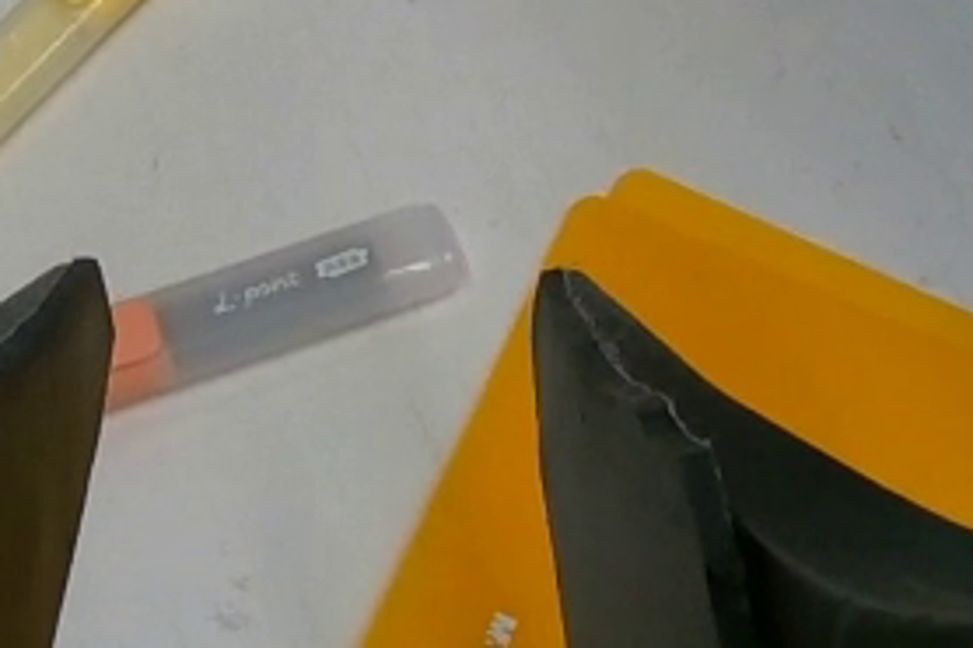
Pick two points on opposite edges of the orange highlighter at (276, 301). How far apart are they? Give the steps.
Real size: about 2.5 cm
Edge pixels: (261, 256), (292, 349)
Apparent size = sqrt((292 - 261)^2 + (349 - 256)^2) = 98 px
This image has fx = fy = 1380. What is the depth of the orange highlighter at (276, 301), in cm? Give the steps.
Distance = focal length * real size / apparent size = 1380 * 2.5 / 98 = 35.2 cm
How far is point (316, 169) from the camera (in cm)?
35.5
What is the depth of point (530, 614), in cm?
29.8
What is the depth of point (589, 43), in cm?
37.1
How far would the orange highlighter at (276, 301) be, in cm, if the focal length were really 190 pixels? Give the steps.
Distance = focal length * real size / apparent size = 190 * 2.5 / 98 = 4.8 cm
